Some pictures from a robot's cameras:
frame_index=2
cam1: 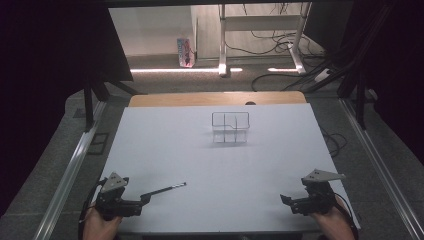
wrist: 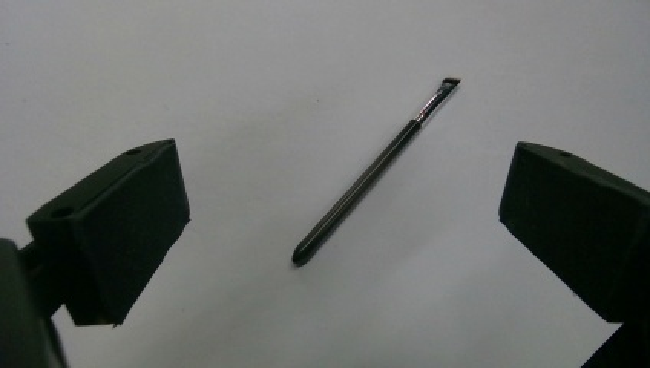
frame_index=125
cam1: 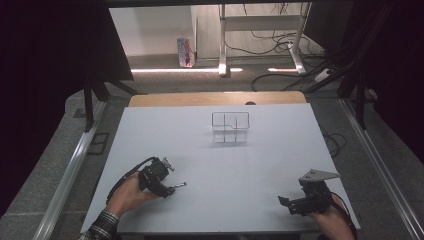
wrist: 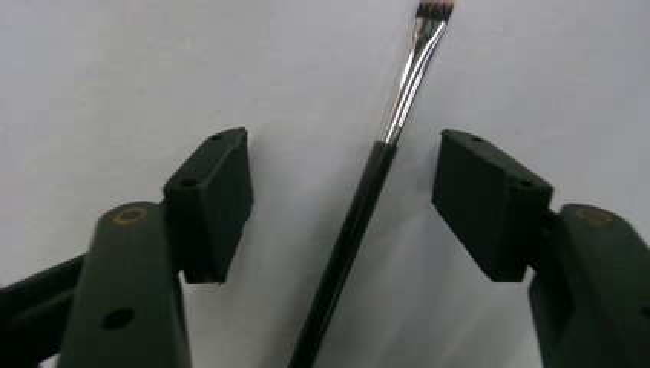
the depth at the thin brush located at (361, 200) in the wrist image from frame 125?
4.2 inches
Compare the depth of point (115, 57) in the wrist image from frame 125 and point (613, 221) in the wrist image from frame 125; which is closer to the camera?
point (613, 221) in the wrist image from frame 125
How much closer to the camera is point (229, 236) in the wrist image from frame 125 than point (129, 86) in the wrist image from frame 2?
4.5 inches
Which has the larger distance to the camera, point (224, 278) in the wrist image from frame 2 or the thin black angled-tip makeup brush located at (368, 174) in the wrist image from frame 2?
the thin black angled-tip makeup brush located at (368, 174) in the wrist image from frame 2
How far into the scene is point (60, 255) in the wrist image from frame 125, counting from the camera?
4.3 inches
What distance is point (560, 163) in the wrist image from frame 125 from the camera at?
4.3 inches
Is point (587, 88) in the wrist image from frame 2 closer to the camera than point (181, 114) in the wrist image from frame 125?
no
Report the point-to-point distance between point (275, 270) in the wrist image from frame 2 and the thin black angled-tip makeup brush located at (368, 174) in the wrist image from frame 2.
2.7 inches
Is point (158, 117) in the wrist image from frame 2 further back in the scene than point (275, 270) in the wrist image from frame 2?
yes
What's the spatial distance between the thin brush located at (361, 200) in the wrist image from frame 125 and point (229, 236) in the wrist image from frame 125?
1.7 inches
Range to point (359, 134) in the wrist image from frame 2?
7.5 inches
